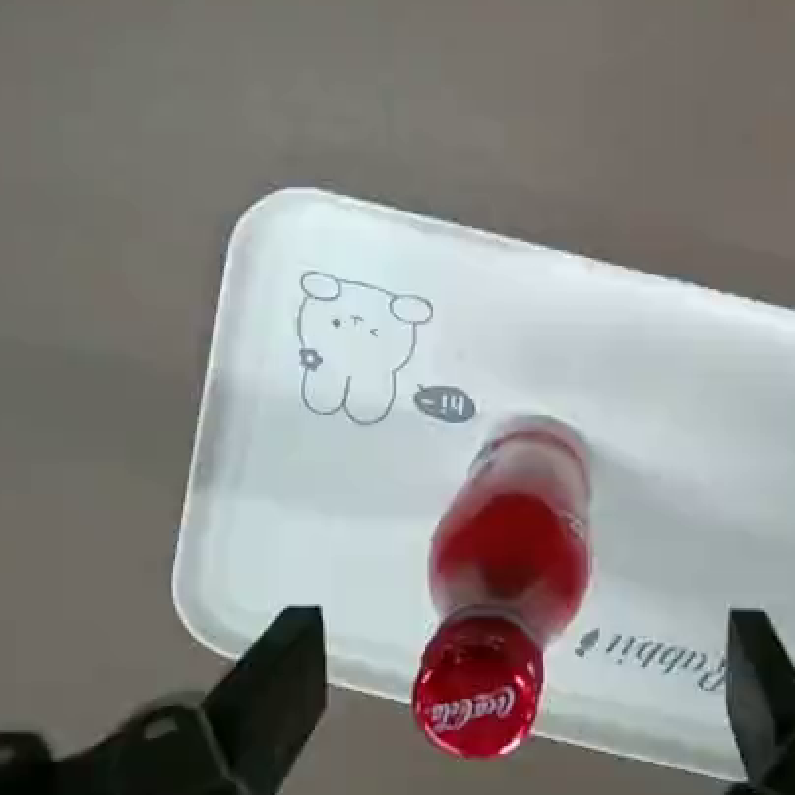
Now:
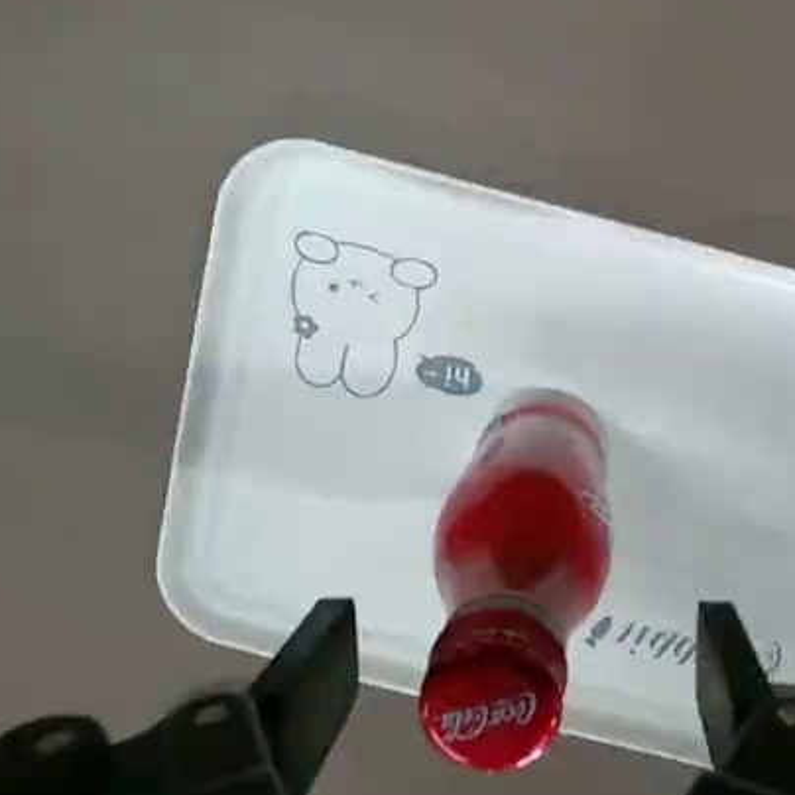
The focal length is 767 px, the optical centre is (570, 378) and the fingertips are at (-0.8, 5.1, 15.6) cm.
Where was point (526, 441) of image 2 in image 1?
[513, 465]
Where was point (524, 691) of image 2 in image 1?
[503, 688]
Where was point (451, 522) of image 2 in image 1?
[444, 539]
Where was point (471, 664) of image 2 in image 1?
[457, 664]
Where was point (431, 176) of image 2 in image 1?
[427, 220]
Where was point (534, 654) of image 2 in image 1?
[514, 656]
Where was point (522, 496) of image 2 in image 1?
[508, 516]
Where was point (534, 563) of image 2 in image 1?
[517, 576]
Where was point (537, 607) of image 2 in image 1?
[518, 615]
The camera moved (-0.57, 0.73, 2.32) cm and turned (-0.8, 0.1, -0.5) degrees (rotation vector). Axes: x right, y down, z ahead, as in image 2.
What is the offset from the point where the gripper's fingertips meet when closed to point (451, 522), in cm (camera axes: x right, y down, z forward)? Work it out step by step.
In image 1: (444, 539)
Lens distortion: small
Without the rotation = (444, 539) rotated by (0.8, -0.1, 0.5) degrees = (442, 527)
Parallax in x = 442 - 451 = -9 px, too small to triangulate
Depth ≈ 20.3 cm
Right of the camera = (x - centre x) × depth / focal length = (451 - 570) × 20.3 / 767 = -3.1 cm
Down from the camera = (y - centre y) × depth / focal length = (522 - 378) × 20.3 / 767 = 3.8 cm
From the fingertips = (right, down, depth) - fingertips = (-3.1, 3.8, 20.3) - (-0.8, 5.1, 15.6) = (-2.3, -1.3, 4.7) cm
Between the fingers? no
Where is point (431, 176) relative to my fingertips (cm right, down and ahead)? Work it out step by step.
In image 1: (427, 220)
Lens distortion: small
Without the rotation = (427, 220) rotated by (0.8, -0.1, 0.5) degrees = (427, 207)
Parallax in y = 207 - 176 = 31 px
Pixels from centre = 207 - 378 = -171 px
Depth = (focal length × move down - pixels from centre × move ahead) / parallax = (767 × 0.73 - (-171) × 2.32) / 31 = (559.91 - (-396.72)) / 31 = 956.63 / 31 = 30.9 cm
Right of the camera = (x - centre x) × depth / focal length = (431 - 570) × 30.9 / 767 = -5.6 cm
Down from the camera = (y - centre y) × depth / focal length = (176 - 378) × 30.9 / 767 = -8.1 cm
From the fingertips = (right, down, depth) - fingertips = (-5.6, -8.1, 30.9) - (-0.8, 5.1, 15.6) = (-4.8, -13.2, 15.3) cm
Between the fingers? no
